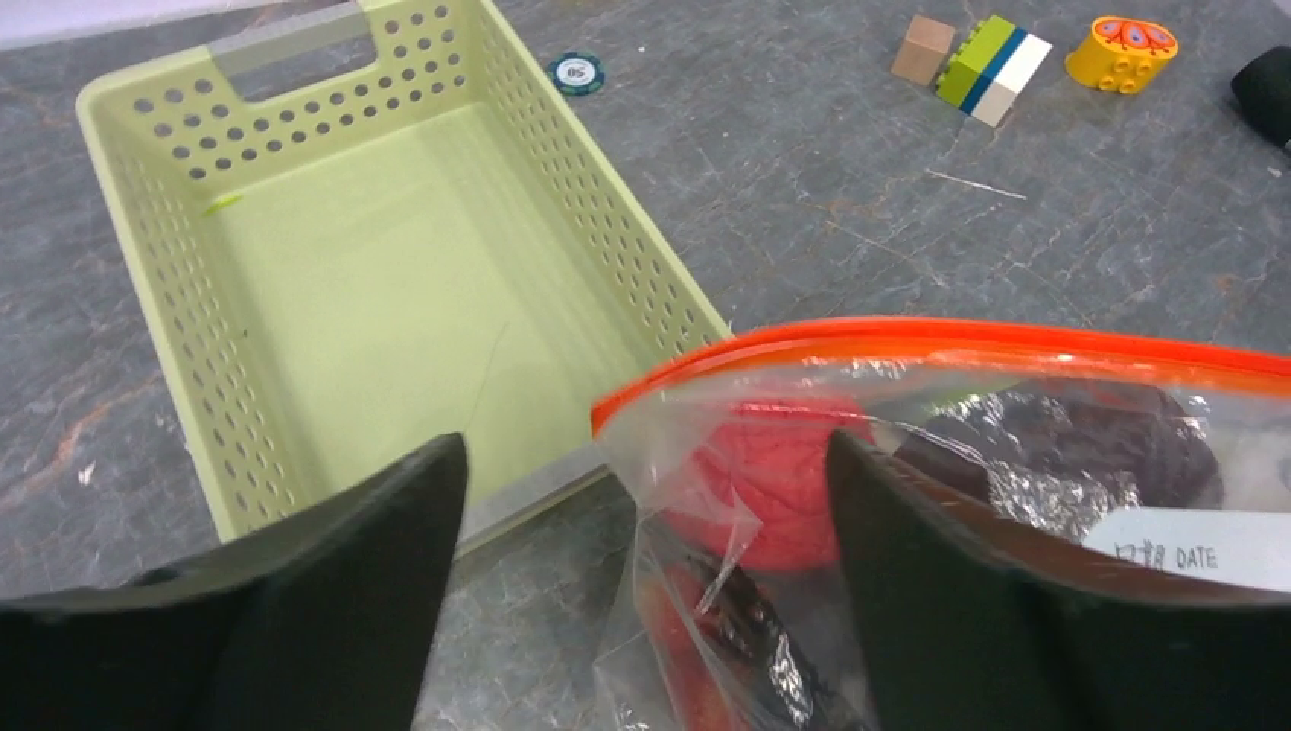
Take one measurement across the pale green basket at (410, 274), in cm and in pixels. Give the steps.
Actual span: about 20.8 cm
Edge pixels: (153, 335), (621, 179)
Span in the image = sqrt((621 - 153)^2 + (335 - 179)^2) = 493 px
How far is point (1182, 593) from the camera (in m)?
0.063
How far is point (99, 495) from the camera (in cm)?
31.6
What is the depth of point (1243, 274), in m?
0.427
